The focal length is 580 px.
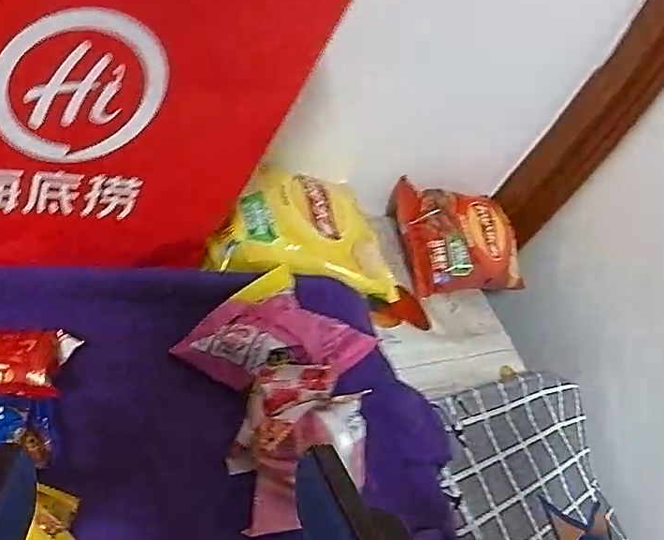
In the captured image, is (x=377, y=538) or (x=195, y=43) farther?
(x=195, y=43)

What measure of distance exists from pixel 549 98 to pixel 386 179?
0.226 meters

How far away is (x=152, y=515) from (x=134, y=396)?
0.073m

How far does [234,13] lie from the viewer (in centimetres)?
24.1

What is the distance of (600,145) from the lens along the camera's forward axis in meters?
0.638

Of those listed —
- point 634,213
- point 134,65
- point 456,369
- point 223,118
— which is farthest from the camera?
point 634,213

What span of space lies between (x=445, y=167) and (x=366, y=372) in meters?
0.305

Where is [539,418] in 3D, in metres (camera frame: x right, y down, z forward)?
(0.217, 0.142, 0.547)

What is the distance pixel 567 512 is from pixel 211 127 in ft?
1.494

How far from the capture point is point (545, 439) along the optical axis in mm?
531

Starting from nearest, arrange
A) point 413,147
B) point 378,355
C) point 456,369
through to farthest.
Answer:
1. point 378,355
2. point 456,369
3. point 413,147

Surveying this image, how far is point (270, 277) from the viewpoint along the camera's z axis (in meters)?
0.395

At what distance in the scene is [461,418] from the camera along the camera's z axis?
46.5 centimetres

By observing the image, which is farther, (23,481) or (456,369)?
(456,369)

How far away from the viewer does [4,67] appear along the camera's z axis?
206 millimetres

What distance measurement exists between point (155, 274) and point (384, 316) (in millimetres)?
233

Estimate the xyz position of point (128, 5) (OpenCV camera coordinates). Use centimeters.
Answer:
(-7.9, -11.4, 21.4)

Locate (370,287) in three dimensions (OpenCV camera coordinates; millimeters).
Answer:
(33, 15, 490)

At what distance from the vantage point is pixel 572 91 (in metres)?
0.622

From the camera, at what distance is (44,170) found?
0.848 feet

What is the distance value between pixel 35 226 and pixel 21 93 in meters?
0.087

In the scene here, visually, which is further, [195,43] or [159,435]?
[159,435]

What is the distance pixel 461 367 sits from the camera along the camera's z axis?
52.8 centimetres
